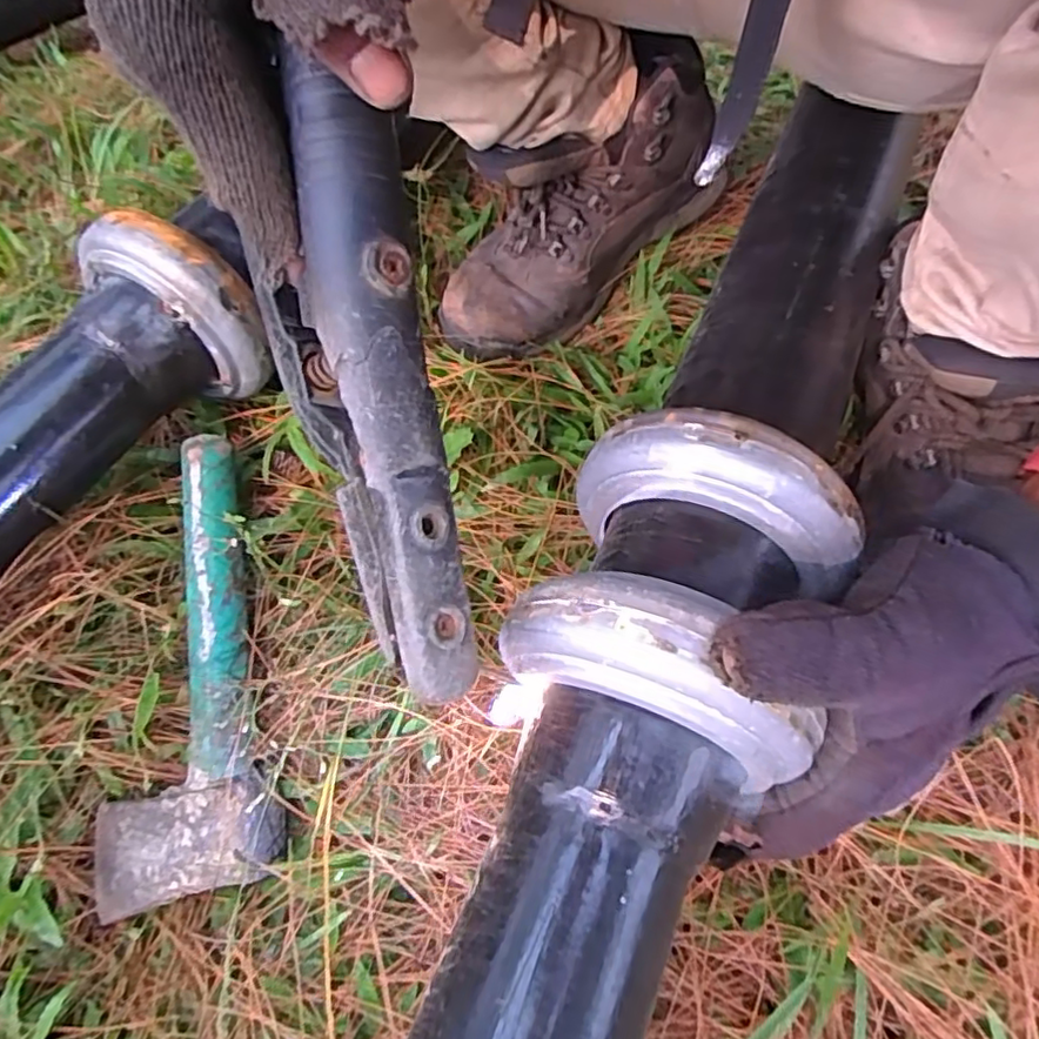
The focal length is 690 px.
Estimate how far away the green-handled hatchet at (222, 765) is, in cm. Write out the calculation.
Opposite edges: (194, 436), (194, 895)
Physical size ≈ 25.7 cm
Size in pixels = 895 − 436 = 459 px
Depth = focal length × physical size ÷ size in pixels = 690 × 25.7 ÷ 459 = 38.6 cm
